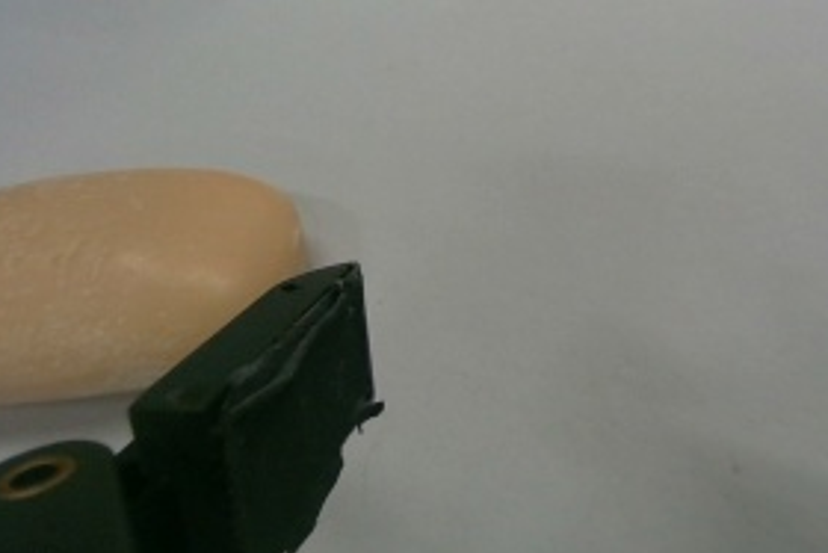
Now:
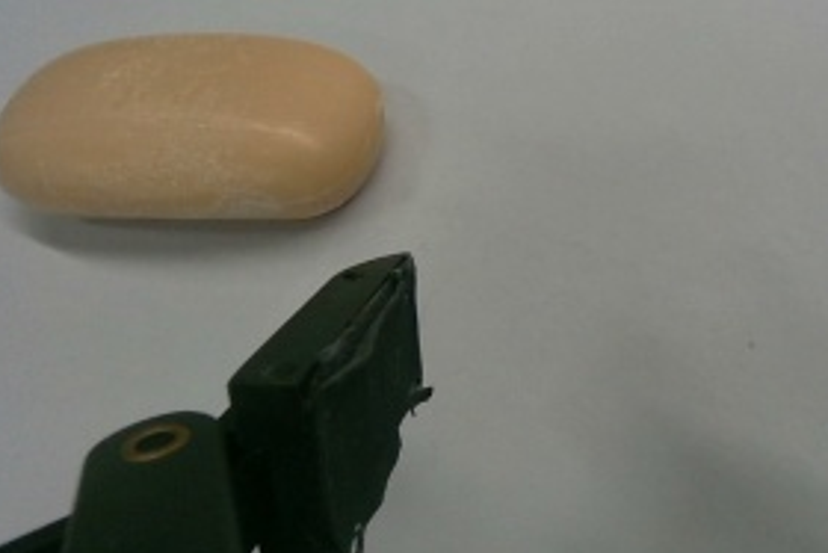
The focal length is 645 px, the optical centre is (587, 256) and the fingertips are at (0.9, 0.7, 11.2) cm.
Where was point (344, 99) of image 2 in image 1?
[253, 234]
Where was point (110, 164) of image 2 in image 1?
out of view
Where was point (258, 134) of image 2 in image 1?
[154, 292]
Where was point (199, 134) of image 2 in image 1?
[84, 302]
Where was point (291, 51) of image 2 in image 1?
[191, 186]
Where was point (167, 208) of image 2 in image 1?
[53, 390]
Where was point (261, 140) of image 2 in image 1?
[158, 299]
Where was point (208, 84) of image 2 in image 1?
[94, 238]
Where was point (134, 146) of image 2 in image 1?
[7, 325]
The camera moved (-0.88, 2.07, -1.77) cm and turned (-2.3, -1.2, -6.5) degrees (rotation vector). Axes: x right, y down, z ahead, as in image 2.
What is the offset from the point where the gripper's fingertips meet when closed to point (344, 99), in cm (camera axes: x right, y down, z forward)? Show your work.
In image 1: (253, 234)
Lens distortion: small
Without the rotation = (253, 234) rotated by (2.3, 1.2, 6.5) degrees = (275, 172)
Disparity in y = 172 − 99 = 73 px
Pixels from centre = 172 − 256 = -84 px
Depth = (focal length × move down − pixels from centre × move ahead) / disparity = (645 × 2.07 − (-84) × (-1.77)) / 73 = (1335.15 − 148.68) / 73 = 1186.47 / 73 = 16.3 cm
Right of the camera = (x − centre x) × depth / focal length = (344 − 587) × 16.3 / 645 = -6.1 cm
Down from the camera = (y − centre y) × depth / focal length = (99 − 256) × 16.3 / 645 = -4.0 cm
Offset = (right, down, depth) − fingertips = (-6.1, -4.0, 16.3) − (0.9, 0.7, 11.2) = (-7.0, -4.7, 5.1) cm
Between the fingers? no
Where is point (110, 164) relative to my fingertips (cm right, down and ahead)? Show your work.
In image 1: out of view, so can't triangulate
Depth ≈ 14.6 cm
Right of the camera = (x − centre x) × depth / focal length = (110 − 587) × 14.6 / 645 = -10.8 cm
Down from the camera = (y − centre y) × depth / focal length = (164 − 256) × 14.6 / 645 = -2.1 cm
Offset = (right, down, depth) − fingertips = (-10.8, -2.1, 14.6) − (0.9, 0.7, 11.2) = (-11.7, -2.8, 3.4) cm
Between the fingers? no
